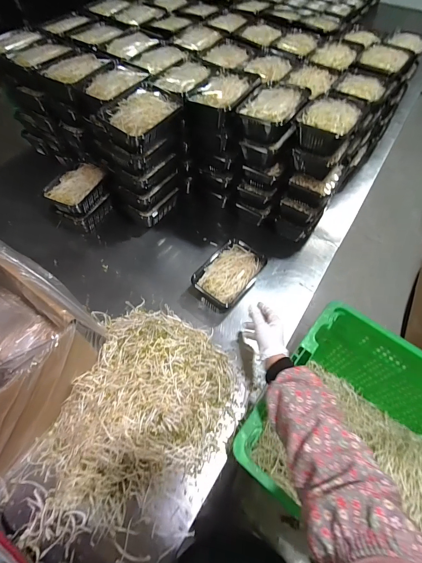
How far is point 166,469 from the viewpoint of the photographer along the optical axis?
534mm

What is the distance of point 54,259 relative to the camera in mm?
787

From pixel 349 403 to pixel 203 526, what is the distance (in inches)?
23.19

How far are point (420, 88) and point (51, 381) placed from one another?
182.2cm

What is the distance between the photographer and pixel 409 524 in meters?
0.277

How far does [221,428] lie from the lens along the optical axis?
580 mm

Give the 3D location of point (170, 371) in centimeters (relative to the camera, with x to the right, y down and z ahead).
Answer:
(-7.7, 17.3, 55.3)

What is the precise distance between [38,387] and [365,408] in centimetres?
80.6

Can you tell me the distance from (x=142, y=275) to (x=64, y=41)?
728 mm

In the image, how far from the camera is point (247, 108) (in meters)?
0.655

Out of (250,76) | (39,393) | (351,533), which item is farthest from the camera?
(250,76)

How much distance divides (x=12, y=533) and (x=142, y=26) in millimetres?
1306

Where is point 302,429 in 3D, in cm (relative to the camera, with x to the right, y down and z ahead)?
(12.8, 20.8, 40.5)

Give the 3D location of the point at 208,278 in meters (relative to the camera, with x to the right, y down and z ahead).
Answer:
(-0.006, -0.008, 0.707)

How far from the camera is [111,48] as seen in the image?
839 mm

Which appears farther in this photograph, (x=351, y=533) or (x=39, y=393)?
(x=39, y=393)

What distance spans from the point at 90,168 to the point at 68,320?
0.537 m

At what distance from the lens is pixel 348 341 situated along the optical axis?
705 mm

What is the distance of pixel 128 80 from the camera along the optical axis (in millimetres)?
721

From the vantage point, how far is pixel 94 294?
2.445 ft

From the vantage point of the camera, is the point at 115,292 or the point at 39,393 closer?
the point at 39,393

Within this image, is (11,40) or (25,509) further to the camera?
(11,40)

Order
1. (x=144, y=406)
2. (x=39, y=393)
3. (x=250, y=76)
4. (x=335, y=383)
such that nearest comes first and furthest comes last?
1. (x=39, y=393)
2. (x=144, y=406)
3. (x=250, y=76)
4. (x=335, y=383)
